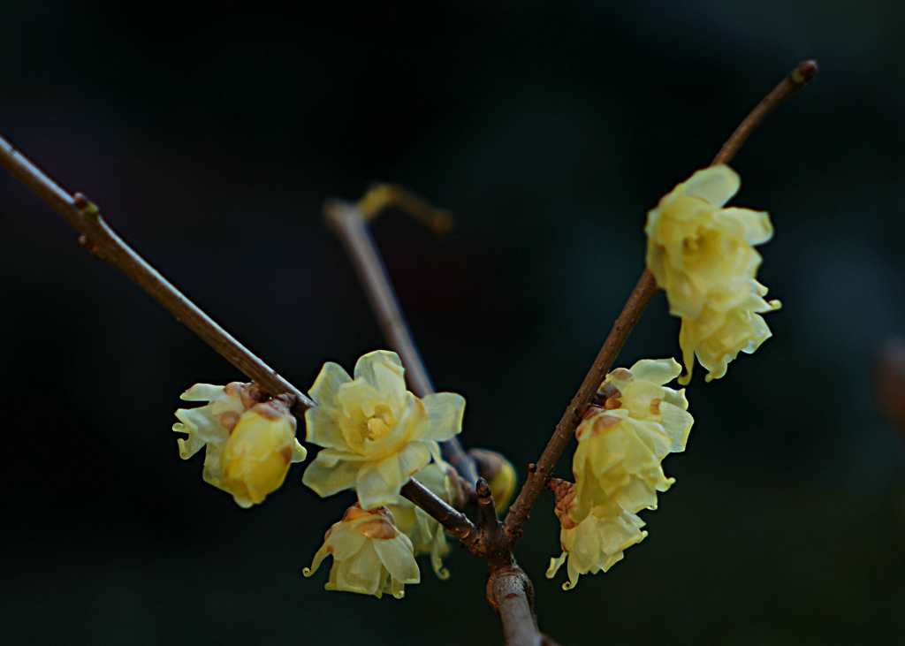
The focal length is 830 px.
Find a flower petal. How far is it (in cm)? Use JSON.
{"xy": [330, 476], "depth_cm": 11.4}
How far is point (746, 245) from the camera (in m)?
0.105
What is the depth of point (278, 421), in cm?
11.4
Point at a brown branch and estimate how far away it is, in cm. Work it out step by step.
Position in the image: (630, 321)
Endpoints: (506, 531), (807, 61)
Size in the image = √((807 − 506)² + (531 − 61)²) = 558 px
Real size ≈ 8.0 cm
Depth = focal length × real size ÷ size in the image = 830 × 8.0 ÷ 558 = 11.9 cm
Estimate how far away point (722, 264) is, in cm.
10.5
